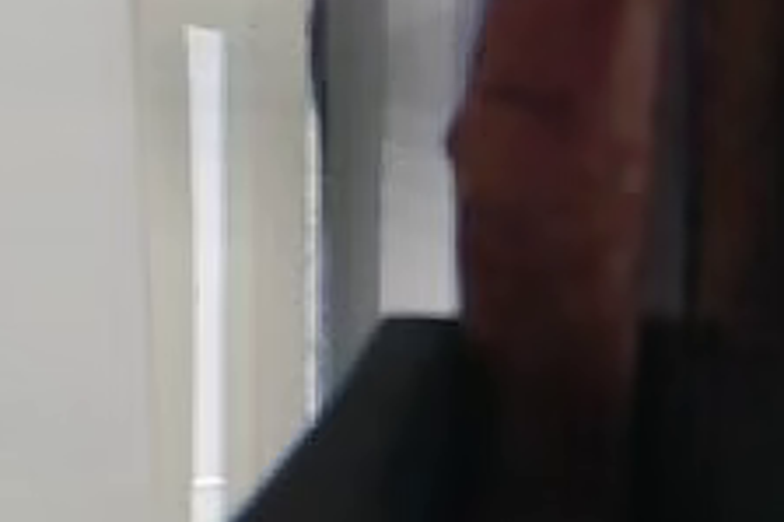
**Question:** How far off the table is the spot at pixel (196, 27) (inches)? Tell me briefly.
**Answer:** It's 0.0 inches up.

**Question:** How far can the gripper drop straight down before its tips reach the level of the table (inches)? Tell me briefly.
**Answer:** The drop is 4.7 inches.

